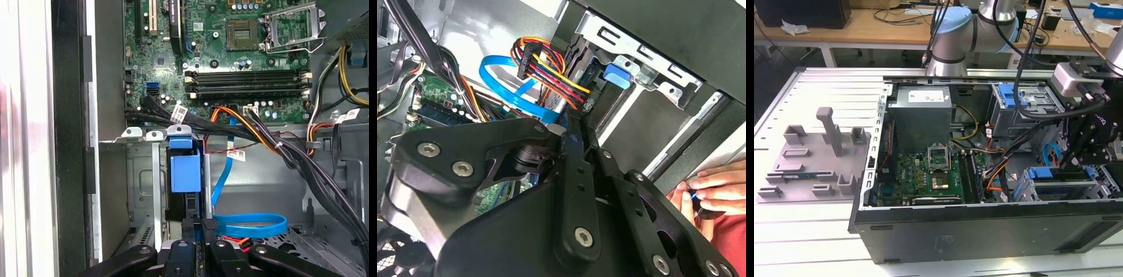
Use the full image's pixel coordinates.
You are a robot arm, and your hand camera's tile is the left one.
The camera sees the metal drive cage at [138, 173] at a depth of 31.9 cm.
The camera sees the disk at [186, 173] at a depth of 16.4 cm.
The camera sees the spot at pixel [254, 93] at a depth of 27.9 cm.
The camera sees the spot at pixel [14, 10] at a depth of 33.3 cm.
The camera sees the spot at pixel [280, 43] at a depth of 29.9 cm.
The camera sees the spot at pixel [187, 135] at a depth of 16.5 cm.
